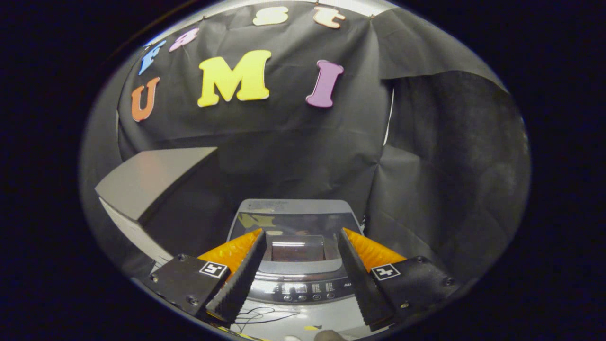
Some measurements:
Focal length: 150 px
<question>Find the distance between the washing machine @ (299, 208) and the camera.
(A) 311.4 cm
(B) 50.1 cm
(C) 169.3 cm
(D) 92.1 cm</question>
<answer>(B)</answer>
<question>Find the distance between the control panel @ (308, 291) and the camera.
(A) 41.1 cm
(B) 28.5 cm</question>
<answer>(B)</answer>
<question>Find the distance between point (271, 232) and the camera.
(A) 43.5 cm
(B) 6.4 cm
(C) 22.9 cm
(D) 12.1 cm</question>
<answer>(A)</answer>
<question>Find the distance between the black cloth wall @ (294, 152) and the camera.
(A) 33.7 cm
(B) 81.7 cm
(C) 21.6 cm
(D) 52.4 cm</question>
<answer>(B)</answer>
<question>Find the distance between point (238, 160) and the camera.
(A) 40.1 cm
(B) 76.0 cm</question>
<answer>(B)</answer>
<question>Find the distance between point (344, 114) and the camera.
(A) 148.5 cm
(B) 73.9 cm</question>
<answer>(B)</answer>
